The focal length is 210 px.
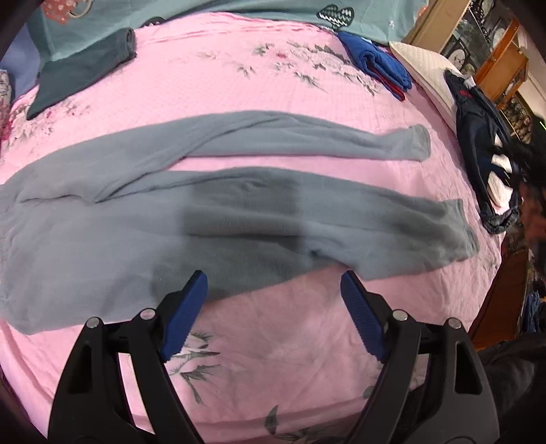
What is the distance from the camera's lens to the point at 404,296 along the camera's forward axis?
0.180 meters

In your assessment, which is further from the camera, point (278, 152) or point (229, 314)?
point (278, 152)

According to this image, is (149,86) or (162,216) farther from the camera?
(149,86)

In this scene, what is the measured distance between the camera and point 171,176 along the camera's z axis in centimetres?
18.0

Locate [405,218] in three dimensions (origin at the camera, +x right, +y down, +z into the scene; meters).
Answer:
(0.164, 0.000, 0.222)

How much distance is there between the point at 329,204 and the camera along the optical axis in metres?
0.203

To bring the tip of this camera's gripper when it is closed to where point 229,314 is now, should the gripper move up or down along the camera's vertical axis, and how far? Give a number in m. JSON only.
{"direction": "down", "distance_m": 0.041}

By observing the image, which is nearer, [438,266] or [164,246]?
[164,246]

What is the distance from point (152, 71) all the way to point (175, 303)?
13.91 inches

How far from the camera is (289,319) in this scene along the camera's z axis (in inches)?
6.19

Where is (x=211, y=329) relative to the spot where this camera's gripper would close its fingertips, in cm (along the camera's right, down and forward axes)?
(-4.8, 5.2, 1.2)

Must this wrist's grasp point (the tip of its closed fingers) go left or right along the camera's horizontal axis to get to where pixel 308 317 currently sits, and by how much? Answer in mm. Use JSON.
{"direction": "right", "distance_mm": 30}

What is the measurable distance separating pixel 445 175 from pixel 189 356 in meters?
0.478

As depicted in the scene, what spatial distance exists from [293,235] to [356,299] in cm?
10.0

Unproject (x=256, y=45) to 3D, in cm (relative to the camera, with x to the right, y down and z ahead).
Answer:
(-3.2, -34.3, 31.5)

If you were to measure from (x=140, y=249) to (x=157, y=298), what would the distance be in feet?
0.142

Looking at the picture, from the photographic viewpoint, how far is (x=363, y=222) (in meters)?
0.206

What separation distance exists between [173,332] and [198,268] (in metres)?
0.092

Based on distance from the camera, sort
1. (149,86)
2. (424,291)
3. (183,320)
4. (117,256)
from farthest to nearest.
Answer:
(149,86)
(424,291)
(117,256)
(183,320)

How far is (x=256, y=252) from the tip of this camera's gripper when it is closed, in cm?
4.4

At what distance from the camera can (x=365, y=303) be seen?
0.080 meters

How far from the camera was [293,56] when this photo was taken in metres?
0.326

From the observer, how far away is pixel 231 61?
11.00 inches

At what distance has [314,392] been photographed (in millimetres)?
130

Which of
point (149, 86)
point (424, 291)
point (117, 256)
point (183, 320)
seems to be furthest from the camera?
point (149, 86)

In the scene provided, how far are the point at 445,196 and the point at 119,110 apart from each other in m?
0.523

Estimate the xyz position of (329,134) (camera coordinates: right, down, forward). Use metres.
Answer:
(0.068, -0.101, 0.235)
